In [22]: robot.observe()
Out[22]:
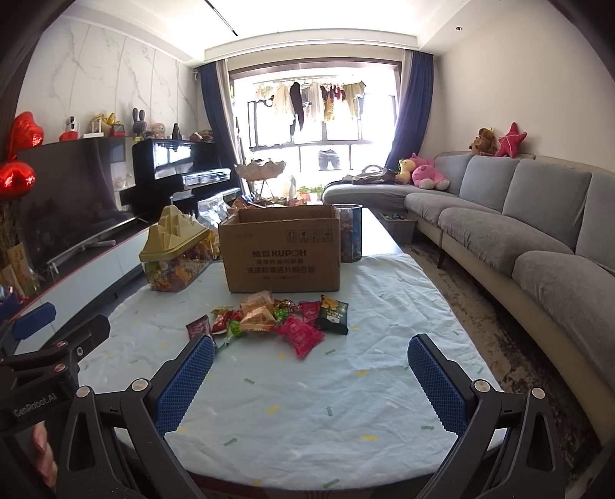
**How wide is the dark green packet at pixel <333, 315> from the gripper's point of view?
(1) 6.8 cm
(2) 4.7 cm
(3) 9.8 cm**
2

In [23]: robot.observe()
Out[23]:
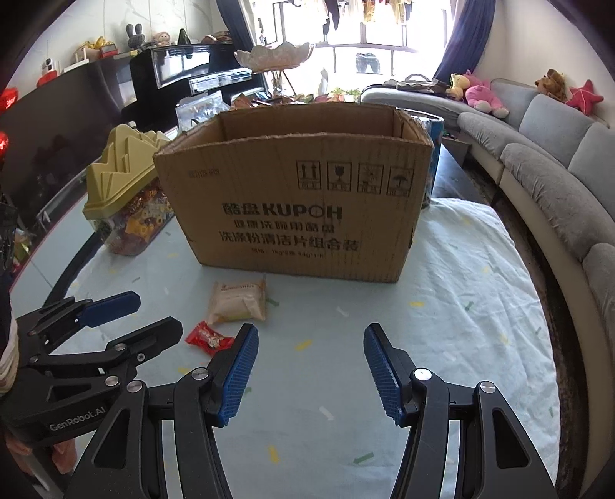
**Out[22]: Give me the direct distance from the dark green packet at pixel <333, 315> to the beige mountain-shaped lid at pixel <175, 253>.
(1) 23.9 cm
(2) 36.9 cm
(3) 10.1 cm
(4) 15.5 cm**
2

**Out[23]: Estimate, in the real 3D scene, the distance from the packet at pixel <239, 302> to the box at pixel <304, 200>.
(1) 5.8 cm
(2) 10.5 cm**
2

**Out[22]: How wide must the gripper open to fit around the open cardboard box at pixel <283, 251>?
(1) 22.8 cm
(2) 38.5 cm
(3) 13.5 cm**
1

